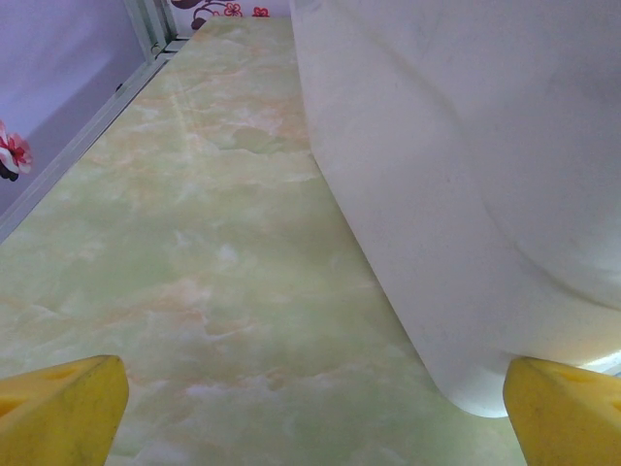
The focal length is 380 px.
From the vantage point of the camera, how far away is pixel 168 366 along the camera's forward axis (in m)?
0.16

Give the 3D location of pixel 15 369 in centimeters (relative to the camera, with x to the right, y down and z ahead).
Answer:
(-13.0, 6.0, 16.7)

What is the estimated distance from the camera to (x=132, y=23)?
0.41 m

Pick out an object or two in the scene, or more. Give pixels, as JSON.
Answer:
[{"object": "storage box", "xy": [466, 194]}]

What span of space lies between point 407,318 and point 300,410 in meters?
0.06

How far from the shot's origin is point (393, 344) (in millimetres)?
165

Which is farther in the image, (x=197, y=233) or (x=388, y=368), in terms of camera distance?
(x=197, y=233)

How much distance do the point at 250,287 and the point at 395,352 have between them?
7.4 cm

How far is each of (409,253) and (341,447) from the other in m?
0.08

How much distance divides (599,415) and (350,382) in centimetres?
10.1

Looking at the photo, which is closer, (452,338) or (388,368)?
(452,338)

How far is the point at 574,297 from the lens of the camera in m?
0.07

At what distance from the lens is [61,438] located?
0.07 m

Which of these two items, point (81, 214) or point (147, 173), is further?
point (147, 173)

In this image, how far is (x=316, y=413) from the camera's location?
149 mm

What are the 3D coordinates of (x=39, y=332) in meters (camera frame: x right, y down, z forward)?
(-0.128, 0.047, 0.178)

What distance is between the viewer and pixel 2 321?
18.3cm

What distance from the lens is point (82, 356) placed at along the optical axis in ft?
0.56
